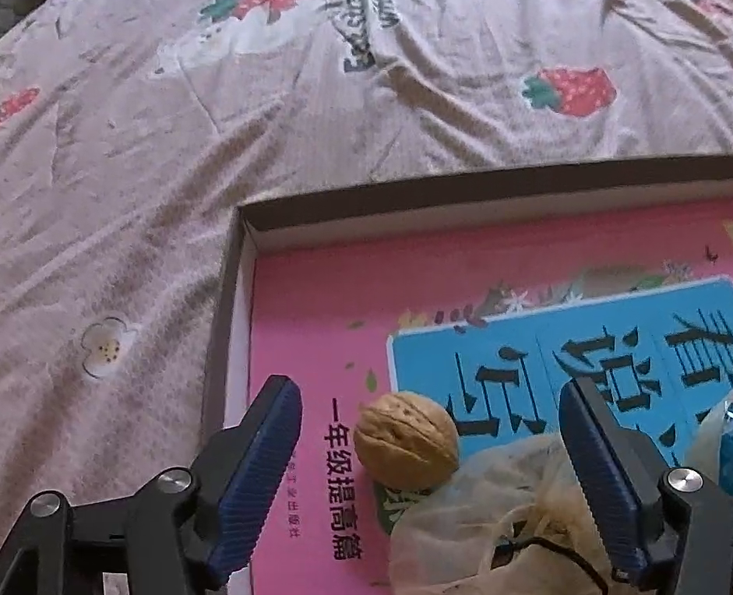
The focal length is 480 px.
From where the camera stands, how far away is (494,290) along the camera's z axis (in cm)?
19.9

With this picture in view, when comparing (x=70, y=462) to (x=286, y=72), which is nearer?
(x=70, y=462)

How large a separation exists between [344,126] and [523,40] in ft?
0.529

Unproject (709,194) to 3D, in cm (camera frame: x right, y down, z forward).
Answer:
(18.2, -5.3, 20.5)

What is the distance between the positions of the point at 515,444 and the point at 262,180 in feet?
0.613

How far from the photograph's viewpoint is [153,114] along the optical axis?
11.62 inches

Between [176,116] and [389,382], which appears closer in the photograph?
[389,382]

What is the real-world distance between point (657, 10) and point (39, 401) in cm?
54.3

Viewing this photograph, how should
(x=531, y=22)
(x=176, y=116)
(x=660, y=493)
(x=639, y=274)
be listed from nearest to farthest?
(x=660, y=493) → (x=639, y=274) → (x=176, y=116) → (x=531, y=22)

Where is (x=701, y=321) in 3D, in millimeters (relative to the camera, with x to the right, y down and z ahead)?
(146, 13, 174)

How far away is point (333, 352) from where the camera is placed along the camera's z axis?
0.193 m

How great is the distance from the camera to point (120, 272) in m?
0.223

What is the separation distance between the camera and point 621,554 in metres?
0.067

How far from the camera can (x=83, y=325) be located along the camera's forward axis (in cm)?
20.7

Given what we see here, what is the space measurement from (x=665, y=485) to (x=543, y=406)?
0.328 feet

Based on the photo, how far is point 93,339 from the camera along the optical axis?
203mm

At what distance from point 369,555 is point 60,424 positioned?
0.145 metres

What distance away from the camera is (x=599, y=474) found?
83 mm

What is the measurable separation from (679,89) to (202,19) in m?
0.405

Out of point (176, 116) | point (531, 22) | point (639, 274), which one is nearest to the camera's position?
point (639, 274)

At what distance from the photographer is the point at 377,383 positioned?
184 mm

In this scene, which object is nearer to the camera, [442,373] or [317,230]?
[442,373]

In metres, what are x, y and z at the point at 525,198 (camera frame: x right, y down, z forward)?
(0.073, -0.045, 0.210)
